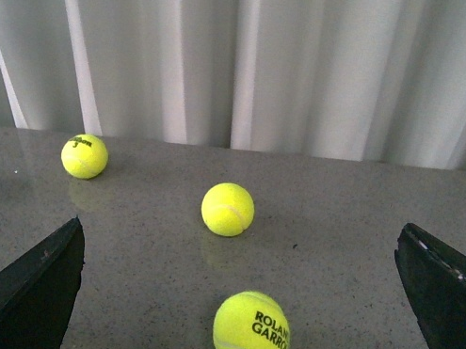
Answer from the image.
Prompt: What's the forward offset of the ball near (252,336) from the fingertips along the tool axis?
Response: 10.7 cm

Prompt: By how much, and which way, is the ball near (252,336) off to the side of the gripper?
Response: 3.1 cm to the right

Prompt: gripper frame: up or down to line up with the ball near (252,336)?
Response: down

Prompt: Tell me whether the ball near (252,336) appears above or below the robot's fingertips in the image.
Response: below

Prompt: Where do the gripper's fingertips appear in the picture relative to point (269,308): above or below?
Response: above

